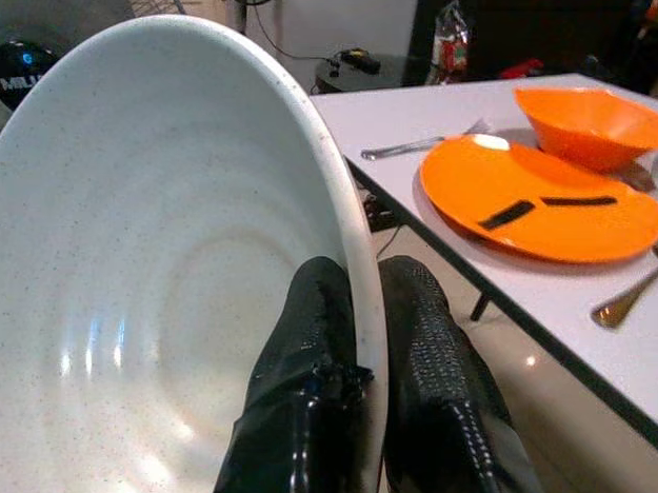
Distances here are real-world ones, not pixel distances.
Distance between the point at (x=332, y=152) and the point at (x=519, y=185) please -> 17.0 inches
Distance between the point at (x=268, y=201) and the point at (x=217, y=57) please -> 1.6 inches
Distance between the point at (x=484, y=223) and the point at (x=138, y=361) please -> 12.2 inches
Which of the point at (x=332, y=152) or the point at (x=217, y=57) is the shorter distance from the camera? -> The point at (x=332, y=152)
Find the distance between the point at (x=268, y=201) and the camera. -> 4.7 inches
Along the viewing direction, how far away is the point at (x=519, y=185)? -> 17.6 inches
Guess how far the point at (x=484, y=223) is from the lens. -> 14.7 inches
